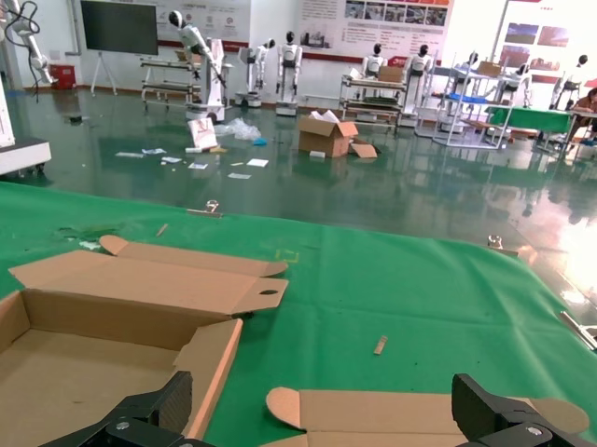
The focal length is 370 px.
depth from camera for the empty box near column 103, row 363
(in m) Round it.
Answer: about 0.38 m
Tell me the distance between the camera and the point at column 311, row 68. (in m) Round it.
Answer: about 5.59 m
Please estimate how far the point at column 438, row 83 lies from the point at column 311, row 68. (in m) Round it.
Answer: about 1.91 m
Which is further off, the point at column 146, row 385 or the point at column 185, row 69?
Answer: the point at column 185, row 69
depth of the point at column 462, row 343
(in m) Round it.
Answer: about 0.46 m
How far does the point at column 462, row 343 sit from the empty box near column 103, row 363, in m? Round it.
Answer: about 0.42 m
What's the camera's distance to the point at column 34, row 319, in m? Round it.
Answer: about 0.41 m
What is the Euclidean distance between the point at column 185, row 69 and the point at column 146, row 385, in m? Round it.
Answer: about 5.77 m
